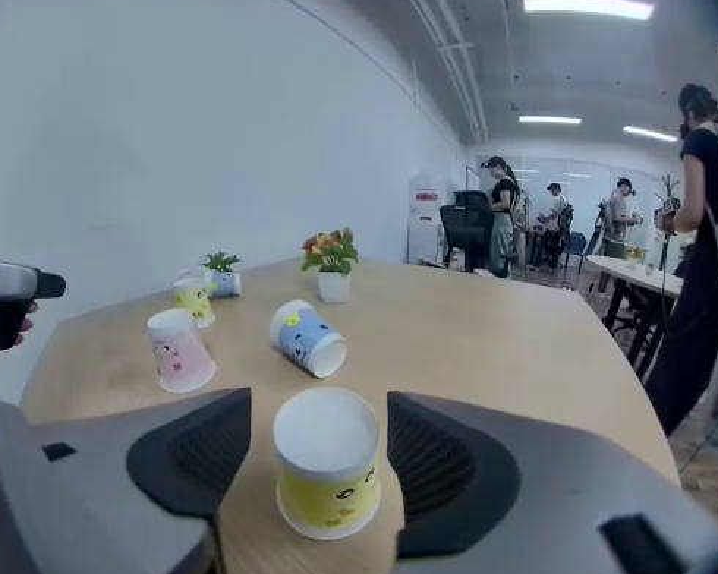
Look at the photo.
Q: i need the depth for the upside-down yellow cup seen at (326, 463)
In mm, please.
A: 73 mm
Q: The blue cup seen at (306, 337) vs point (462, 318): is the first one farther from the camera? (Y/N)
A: N
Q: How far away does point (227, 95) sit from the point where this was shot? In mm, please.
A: 557 mm
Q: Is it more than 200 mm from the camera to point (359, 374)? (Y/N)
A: Y
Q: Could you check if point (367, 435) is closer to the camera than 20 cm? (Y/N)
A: Y
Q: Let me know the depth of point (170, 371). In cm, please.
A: 18 cm
